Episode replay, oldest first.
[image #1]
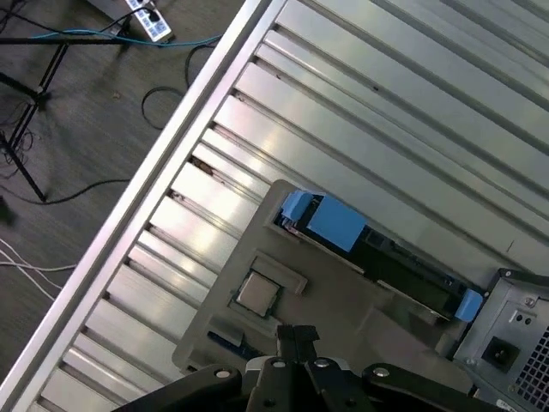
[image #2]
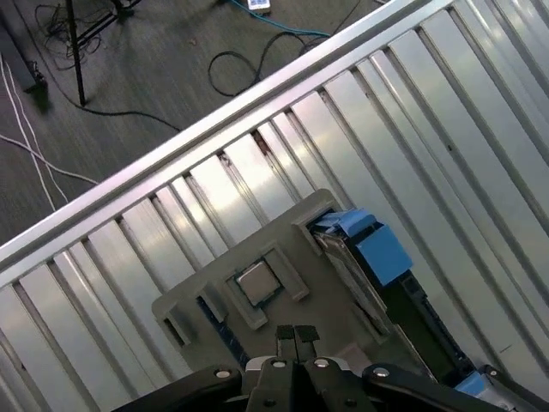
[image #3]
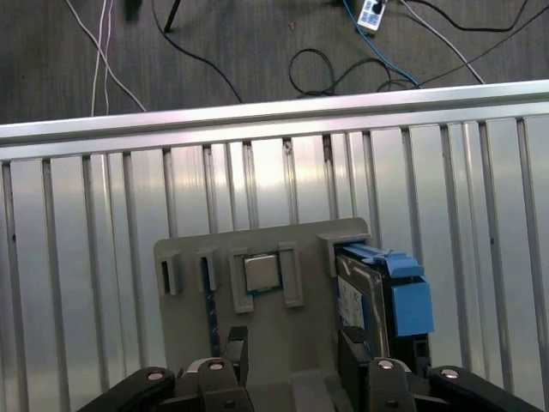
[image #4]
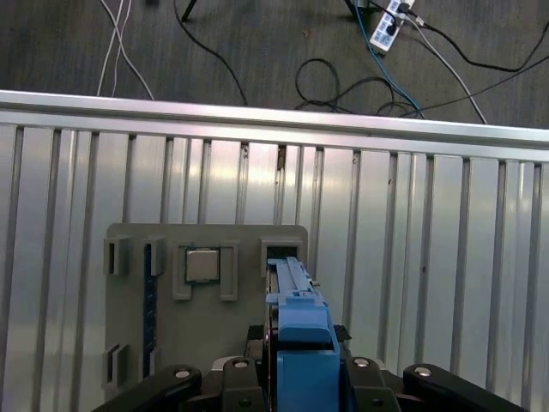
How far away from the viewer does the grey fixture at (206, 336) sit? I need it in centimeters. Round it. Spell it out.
Thirty-five centimetres
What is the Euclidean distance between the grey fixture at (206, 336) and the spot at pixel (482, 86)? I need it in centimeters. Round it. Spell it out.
One hundred thirty-six centimetres
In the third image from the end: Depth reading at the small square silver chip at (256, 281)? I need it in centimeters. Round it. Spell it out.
Thirty-two centimetres
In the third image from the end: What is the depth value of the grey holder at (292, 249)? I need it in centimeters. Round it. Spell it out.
Thirty-three centimetres
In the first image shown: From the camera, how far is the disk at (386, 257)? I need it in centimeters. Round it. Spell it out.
Eighteen centimetres
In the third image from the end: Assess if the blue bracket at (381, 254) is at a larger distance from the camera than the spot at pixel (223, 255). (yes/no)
No
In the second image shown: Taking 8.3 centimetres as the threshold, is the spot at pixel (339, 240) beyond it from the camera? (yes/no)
Yes
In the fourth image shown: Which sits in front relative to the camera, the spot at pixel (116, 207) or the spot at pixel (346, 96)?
The spot at pixel (116, 207)
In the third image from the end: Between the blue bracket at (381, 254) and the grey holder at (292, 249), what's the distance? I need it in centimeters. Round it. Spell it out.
Fifteen centimetres
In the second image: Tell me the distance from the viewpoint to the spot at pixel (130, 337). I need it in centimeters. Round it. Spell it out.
Thirty-three centimetres
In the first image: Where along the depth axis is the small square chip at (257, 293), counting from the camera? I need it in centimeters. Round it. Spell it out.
Thirty-two centimetres
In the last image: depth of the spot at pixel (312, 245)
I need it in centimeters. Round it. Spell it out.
Thirty-six centimetres
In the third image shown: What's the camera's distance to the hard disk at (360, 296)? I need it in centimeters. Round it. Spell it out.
Twenty-two centimetres
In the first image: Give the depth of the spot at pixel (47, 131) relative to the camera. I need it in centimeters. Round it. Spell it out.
One hundred eighteen centimetres
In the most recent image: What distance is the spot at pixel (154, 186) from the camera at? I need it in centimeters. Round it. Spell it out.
Thirty-six centimetres
